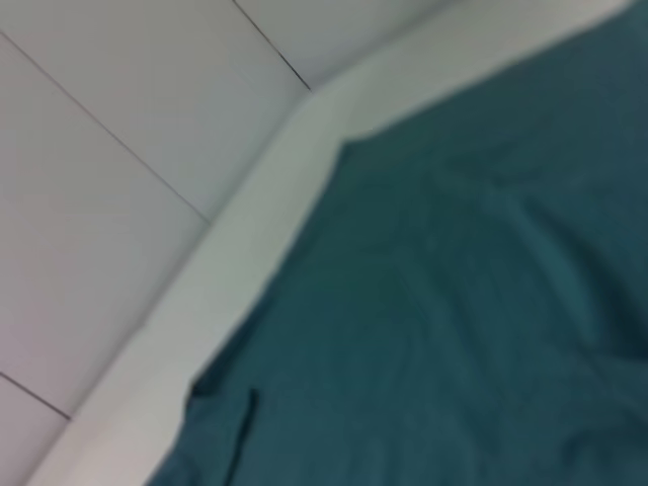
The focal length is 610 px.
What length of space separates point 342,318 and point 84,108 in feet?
2.03

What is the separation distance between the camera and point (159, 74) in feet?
3.37

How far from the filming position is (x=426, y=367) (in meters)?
0.41

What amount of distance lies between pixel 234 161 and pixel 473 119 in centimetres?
58.1

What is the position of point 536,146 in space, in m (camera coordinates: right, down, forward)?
(0.170, -0.082, 0.509)

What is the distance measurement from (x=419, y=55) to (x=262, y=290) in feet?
1.48

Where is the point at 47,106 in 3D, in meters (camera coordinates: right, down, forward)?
(-0.407, -0.200, 0.894)

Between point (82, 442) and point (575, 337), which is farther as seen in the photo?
point (82, 442)

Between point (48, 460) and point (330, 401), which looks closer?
point (330, 401)

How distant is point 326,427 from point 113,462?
0.33m

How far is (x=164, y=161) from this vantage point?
1.01 m

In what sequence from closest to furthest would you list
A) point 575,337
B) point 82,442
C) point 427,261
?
point 575,337 < point 427,261 < point 82,442

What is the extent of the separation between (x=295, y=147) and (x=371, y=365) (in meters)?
0.64

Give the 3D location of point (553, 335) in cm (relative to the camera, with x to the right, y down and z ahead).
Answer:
(12.7, 5.1, 34.9)

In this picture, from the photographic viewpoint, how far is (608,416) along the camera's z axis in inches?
11.35

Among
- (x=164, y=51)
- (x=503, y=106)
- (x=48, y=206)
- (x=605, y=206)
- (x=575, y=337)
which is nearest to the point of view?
(x=575, y=337)

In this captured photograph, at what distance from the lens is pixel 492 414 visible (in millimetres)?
341

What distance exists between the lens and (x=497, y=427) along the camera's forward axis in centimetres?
33.3

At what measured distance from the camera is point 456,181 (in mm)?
558

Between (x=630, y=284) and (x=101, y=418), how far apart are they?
2.113 feet

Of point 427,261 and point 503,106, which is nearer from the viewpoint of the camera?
point 427,261

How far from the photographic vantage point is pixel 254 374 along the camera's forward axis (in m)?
0.56

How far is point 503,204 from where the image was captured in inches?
18.93
